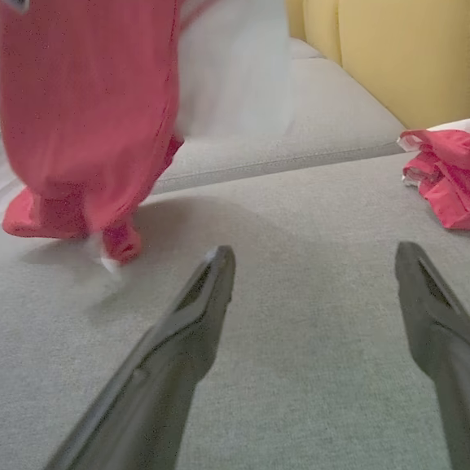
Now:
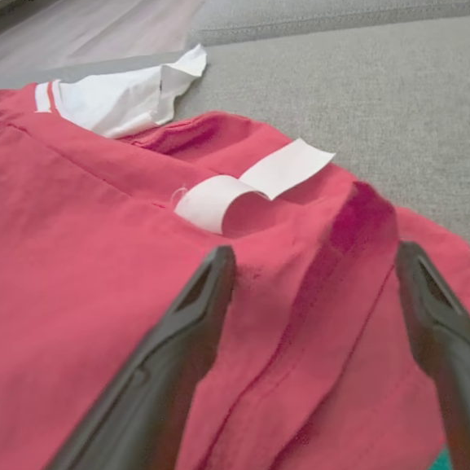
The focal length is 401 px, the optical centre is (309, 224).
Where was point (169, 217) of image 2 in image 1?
hidden
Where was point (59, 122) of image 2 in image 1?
hidden
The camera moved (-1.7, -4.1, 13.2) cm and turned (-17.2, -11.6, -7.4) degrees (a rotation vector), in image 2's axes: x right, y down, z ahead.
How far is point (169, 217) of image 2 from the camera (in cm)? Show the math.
Match in image 1: hidden, so can't triangulate
Depth ≈ 14.9 cm
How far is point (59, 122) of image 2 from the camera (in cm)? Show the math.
Match in image 1: hidden, so can't triangulate
Depth ≈ 18.1 cm
